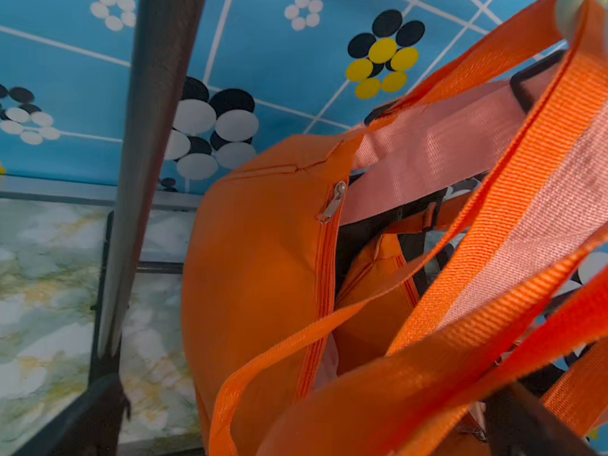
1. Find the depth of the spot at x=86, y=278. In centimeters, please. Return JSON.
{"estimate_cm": 43.0}
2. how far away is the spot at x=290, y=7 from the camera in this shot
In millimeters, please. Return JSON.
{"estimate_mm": 347}
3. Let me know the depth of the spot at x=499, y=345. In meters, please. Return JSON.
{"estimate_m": 0.096}
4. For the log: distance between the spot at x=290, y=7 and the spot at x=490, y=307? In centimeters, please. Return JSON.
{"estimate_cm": 33.9}
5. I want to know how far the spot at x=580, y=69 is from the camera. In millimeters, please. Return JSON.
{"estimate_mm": 120}
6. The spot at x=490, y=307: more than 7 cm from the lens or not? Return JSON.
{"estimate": true}
